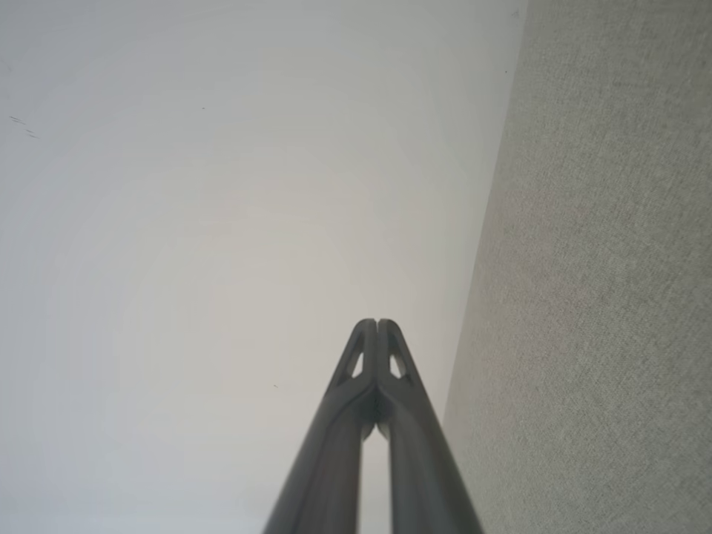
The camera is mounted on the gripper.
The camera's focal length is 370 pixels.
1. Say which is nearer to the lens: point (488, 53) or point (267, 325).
Point (488, 53).
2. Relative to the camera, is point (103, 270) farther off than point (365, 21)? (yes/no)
Yes.
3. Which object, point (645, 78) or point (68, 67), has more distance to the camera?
Point (68, 67).
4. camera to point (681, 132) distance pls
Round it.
~0.14 m.
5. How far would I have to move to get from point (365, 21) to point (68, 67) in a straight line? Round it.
~0.36 m.
